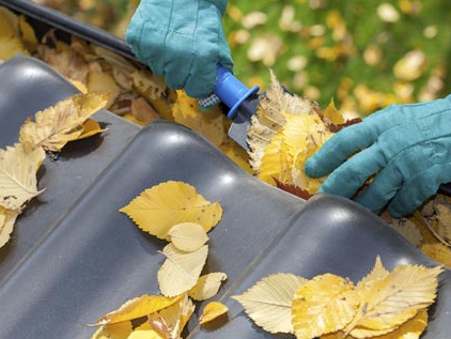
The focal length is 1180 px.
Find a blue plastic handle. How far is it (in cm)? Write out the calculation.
Location: (232, 90)
Opposite edges: (218, 65), (240, 105)
Span in pixels = √((240 - 218)² + (105 - 65)²) = 46 px
Real span ≈ 4.8 cm
Distance from the camera = focal length × real span / span in pixels = 1180 × 4.8 / 46 = 123.1 cm
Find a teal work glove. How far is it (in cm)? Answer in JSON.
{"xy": [423, 148], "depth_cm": 119.6}
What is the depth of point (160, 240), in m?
1.10
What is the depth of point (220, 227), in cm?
109.4
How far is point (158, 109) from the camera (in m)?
1.35
